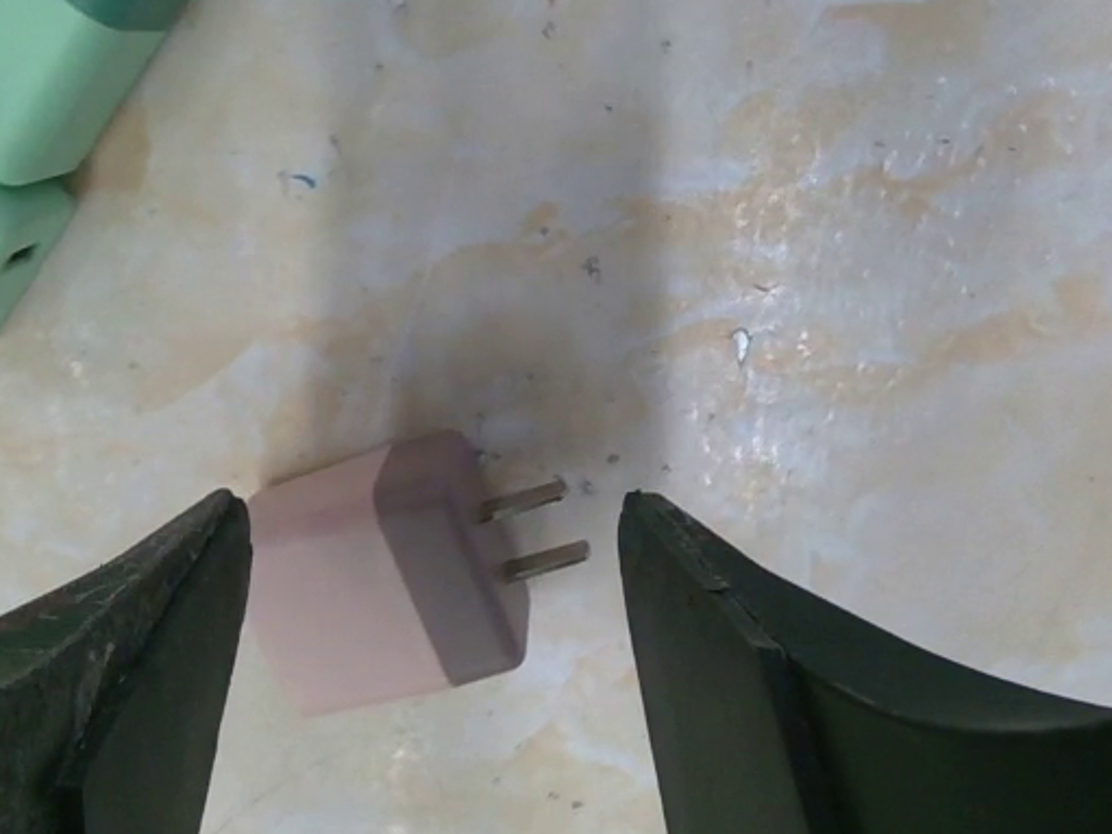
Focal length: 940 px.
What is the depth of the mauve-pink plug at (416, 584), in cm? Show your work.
Actual size: about 4.4 cm
Edge pixels: (381, 447), (444, 689)
Size in pixels = sqrt((444 - 381)^2 + (689 - 447)^2) = 250 px
Depth = focal length * actual size / size in pixels = 940 * 4.4 / 250 = 16.5 cm
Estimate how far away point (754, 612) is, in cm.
9.4
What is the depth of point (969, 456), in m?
0.172
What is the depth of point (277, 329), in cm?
17.7
